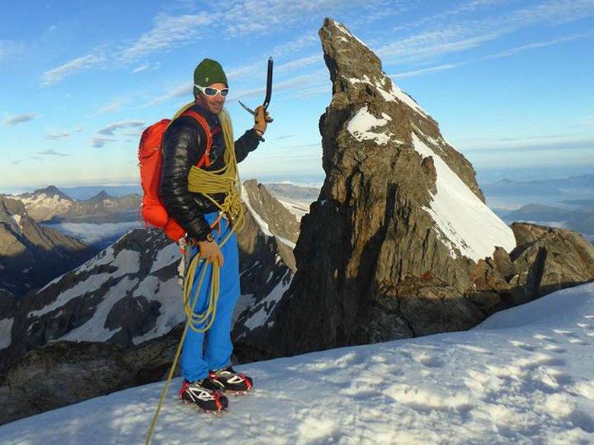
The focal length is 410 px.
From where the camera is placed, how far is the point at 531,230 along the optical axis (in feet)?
94.4

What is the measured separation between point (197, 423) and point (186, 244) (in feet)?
8.05

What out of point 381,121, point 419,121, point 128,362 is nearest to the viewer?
point 128,362

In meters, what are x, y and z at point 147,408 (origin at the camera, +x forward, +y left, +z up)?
(5.56, 2.05, -2.54)

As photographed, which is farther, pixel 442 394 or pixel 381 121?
pixel 381 121

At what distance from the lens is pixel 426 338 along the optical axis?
27.7ft

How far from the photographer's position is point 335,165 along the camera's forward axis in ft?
108

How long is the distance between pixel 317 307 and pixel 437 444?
29160 millimetres

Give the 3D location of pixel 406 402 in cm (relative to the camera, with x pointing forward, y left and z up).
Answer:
(559, -150, -248)

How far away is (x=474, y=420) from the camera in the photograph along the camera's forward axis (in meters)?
5.21

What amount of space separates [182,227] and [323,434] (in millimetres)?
3143

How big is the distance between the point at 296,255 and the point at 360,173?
1215 centimetres

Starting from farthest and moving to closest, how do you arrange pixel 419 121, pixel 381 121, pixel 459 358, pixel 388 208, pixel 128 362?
pixel 419 121
pixel 381 121
pixel 388 208
pixel 128 362
pixel 459 358

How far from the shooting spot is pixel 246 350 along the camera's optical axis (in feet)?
65.3

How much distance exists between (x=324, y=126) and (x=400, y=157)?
12.1 metres

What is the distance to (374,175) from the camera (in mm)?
29797

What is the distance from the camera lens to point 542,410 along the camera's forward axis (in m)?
5.42

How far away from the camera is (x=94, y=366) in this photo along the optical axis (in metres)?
16.6

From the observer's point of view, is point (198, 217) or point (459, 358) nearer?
point (198, 217)

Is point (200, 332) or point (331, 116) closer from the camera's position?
point (200, 332)

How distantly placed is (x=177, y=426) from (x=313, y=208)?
3390 centimetres

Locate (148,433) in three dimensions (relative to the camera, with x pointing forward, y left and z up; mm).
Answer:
(4746, 1729, -2462)

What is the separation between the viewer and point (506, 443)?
15.6 feet
